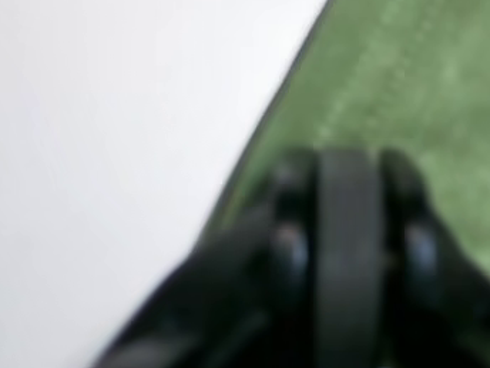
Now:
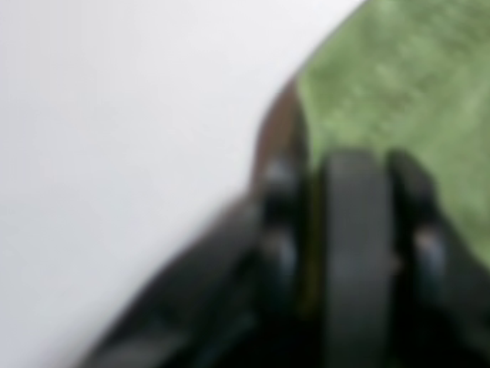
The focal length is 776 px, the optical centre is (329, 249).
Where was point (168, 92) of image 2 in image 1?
out of view
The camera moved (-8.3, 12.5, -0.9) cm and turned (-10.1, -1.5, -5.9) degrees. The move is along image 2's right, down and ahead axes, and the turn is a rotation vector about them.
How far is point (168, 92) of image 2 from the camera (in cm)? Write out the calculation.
In image 1: out of view, so can't triangulate
Depth by eye ≈ 11.1 cm
